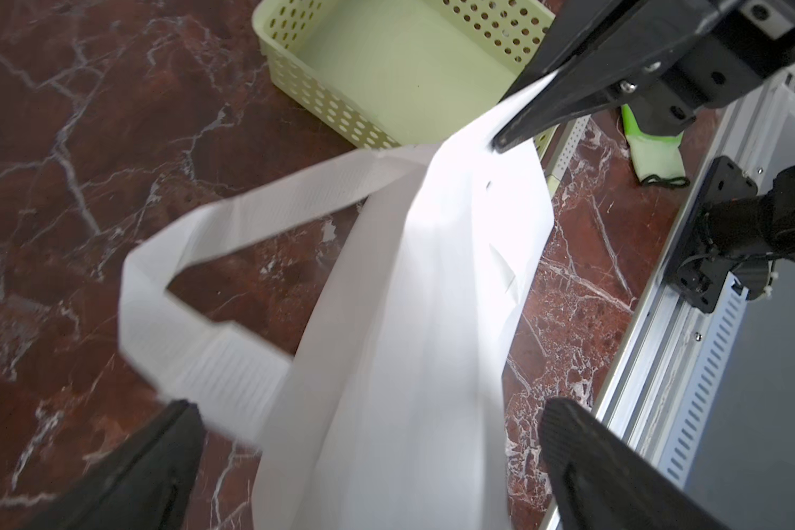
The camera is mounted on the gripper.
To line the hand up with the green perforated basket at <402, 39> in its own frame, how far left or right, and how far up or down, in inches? right by 1.5 in, up by 2.8 in
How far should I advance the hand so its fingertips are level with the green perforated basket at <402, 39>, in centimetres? 39.1 cm
